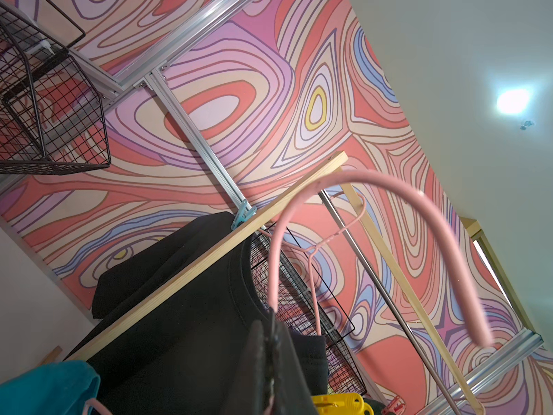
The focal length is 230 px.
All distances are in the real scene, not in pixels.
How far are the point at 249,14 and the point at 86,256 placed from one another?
26.24 inches

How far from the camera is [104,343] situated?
0.930ft

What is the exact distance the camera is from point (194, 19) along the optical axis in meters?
0.468

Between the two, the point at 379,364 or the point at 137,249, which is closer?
the point at 137,249

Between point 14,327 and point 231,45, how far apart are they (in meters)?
0.683

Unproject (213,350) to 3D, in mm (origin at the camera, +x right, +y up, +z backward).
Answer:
(-72, -151, -260)

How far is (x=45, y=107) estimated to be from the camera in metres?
0.408

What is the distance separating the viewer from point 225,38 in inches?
20.63

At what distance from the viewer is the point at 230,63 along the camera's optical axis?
0.539 m

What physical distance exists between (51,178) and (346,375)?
92.8 centimetres

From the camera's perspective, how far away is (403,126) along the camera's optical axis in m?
0.657

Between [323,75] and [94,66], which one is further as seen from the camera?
[323,75]

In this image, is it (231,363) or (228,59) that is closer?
(231,363)

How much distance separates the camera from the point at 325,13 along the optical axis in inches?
22.20

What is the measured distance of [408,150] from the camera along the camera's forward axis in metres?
0.672

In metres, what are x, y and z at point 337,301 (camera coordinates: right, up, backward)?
(0.161, -0.235, -0.637)

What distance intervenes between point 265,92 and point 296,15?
17.9cm

